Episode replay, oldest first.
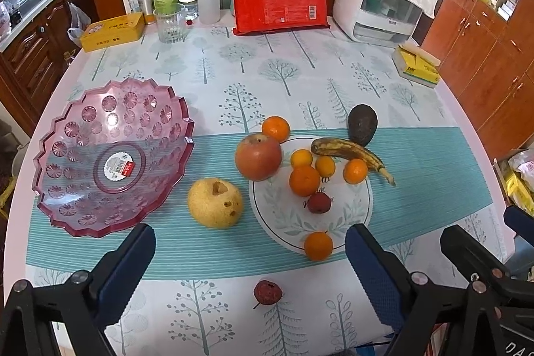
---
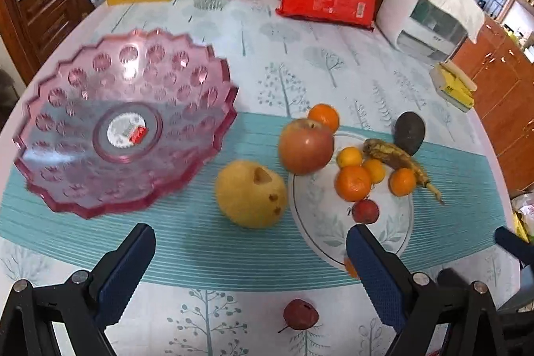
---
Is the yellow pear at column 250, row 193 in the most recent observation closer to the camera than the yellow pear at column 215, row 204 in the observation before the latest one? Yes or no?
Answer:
yes
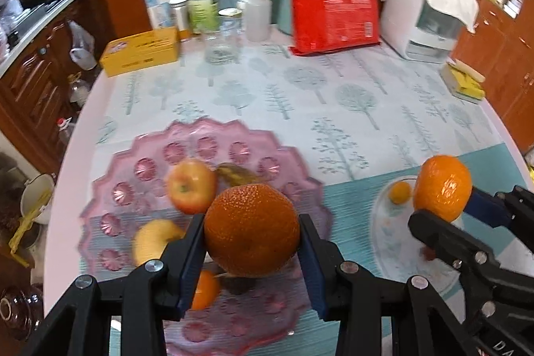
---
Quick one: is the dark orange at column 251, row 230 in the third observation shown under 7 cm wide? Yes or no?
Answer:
yes
